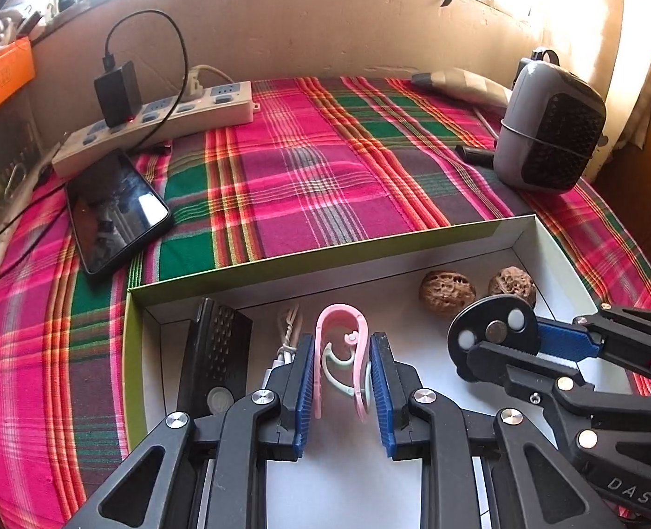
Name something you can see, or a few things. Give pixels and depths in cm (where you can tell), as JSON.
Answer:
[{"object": "white cable", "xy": [289, 334]}, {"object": "white box", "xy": [324, 257], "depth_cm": 12.9}, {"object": "pink clip", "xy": [341, 353], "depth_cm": 12.0}]

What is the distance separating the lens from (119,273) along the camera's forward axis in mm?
151

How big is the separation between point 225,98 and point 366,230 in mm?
205

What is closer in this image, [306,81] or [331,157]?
[331,157]

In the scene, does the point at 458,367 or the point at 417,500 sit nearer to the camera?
the point at 417,500

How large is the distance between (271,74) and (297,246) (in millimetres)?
354

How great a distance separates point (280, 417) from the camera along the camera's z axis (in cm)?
7.3

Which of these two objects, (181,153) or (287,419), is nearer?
(287,419)

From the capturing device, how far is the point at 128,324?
0.099 meters

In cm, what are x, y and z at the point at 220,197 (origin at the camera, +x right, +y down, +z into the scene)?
(-7.5, -4.8, 19.1)

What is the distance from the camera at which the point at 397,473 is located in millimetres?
99

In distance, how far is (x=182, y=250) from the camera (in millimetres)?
163

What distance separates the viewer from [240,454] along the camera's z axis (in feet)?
0.183

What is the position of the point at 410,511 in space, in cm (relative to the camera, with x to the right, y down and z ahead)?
(3.6, 11.0, 8.8)

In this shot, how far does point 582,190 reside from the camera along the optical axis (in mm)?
264

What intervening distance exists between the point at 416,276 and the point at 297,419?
0.112 metres

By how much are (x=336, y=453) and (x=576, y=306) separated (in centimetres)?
16.5

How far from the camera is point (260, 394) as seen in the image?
0.080 meters
